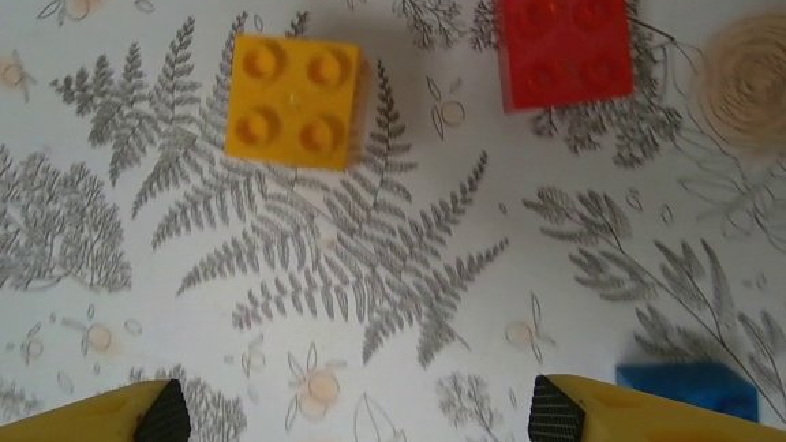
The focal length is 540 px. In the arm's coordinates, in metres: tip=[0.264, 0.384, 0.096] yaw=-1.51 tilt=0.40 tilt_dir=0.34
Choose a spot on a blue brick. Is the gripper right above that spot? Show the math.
Blue brick: at (708, 385)
Going straight down, the gripper lands at: (385, 294)
Offset right in the image ~ 0.093 m
Offset up in the image ~ -0.023 m
Image right, in the arm's axes = (cos(yaw), sin(yaw)) = (cos(-1.51), sin(-1.51)) = (0.061, -0.998)
Image up, in the arm's axes = (-sin(yaw), cos(yaw)) = (0.998, 0.061)
Move = offset right * image right + offset up * image up = 0.093 * (0.061, -0.998) + (-0.023) * (0.998, 0.061) = (-0.017, -0.094) m
Target = tip + move = (0.264, 0.384) + (-0.017, -0.094) = (0.247, 0.290) m
Length of the move = sqrt((-0.017)**2 + (-0.094)**2) = 0.096 m
Lined up (within 0.02 m)? 0.096 >= 0.02, so no
